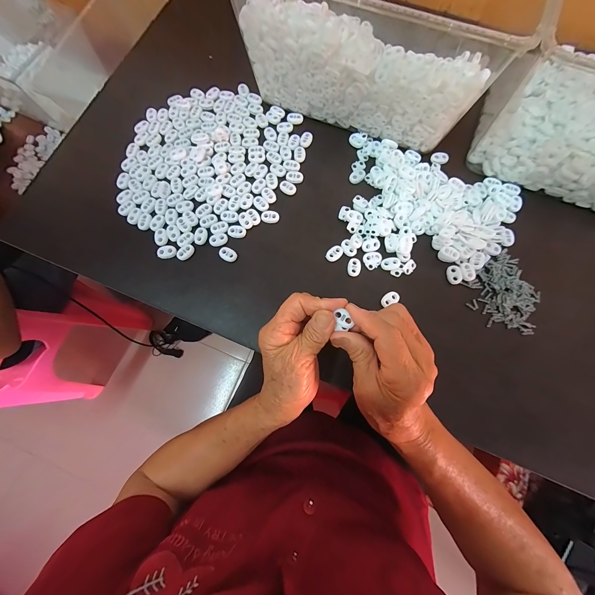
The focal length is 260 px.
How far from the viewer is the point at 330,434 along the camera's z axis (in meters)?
0.392

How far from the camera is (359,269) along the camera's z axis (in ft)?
1.012

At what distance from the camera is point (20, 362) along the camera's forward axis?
27.54 inches

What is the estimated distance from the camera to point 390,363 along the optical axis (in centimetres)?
18.8

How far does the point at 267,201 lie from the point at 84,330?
1.084 metres

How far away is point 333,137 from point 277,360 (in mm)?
311

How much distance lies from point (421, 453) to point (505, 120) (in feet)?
1.367

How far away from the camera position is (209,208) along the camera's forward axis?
328mm

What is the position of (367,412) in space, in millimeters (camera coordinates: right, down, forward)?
(59, 96, 214)

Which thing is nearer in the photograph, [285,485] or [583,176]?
[285,485]

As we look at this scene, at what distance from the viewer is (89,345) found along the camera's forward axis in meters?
1.052

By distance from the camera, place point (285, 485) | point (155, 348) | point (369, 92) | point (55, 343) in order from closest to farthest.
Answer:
point (285, 485)
point (369, 92)
point (55, 343)
point (155, 348)

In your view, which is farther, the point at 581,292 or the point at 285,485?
the point at 581,292

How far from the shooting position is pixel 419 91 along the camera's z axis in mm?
273

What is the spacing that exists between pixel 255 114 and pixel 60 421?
4.145 ft

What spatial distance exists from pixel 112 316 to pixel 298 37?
96.1 centimetres

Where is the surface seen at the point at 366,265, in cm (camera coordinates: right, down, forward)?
(8.3, -3.9, 31.1)

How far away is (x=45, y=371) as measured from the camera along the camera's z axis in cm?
77.4

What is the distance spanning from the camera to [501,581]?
0.711 feet

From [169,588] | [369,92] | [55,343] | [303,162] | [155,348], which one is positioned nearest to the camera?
[169,588]

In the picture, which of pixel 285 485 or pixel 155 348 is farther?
pixel 155 348

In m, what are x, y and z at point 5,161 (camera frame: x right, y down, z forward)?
(-0.707, -0.330, 0.621)

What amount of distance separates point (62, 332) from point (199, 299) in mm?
710
